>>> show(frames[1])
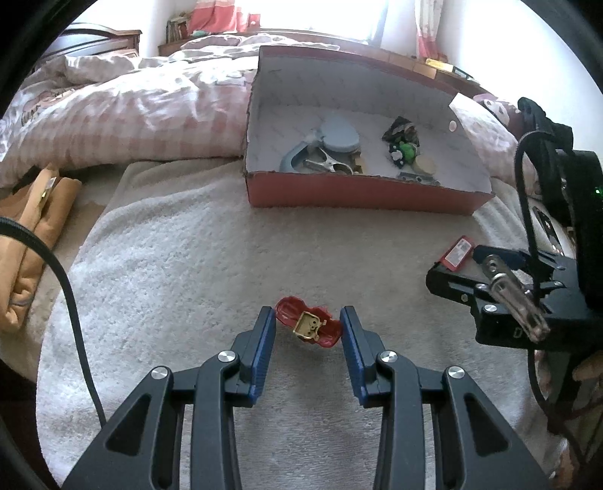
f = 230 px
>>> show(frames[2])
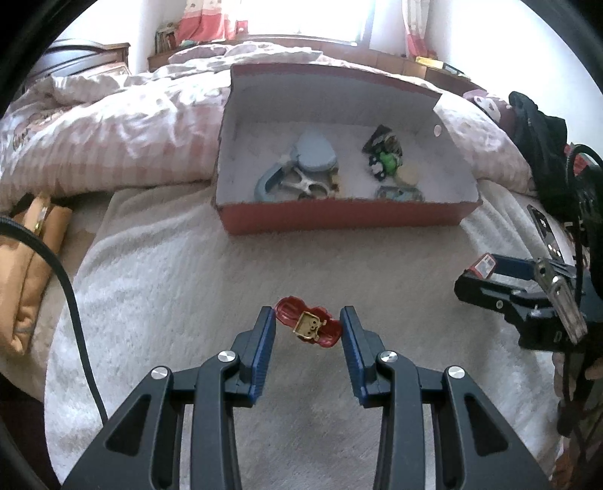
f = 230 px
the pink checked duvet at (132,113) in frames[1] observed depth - 196 millimeters
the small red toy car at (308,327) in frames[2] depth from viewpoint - 114 millimeters
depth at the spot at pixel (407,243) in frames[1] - 192 millimeters
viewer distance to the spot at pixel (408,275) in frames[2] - 188 millimeters
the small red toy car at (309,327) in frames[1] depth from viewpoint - 114 millimeters
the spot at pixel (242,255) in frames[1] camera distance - 166 millimeters
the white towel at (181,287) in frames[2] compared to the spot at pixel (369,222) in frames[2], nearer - the white towel at (181,287) in frames[2]
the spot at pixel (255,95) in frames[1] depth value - 201 millimeters
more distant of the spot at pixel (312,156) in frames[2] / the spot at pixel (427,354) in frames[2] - the spot at pixel (312,156) in frames[2]
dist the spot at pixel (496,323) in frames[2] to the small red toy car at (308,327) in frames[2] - 186 millimeters
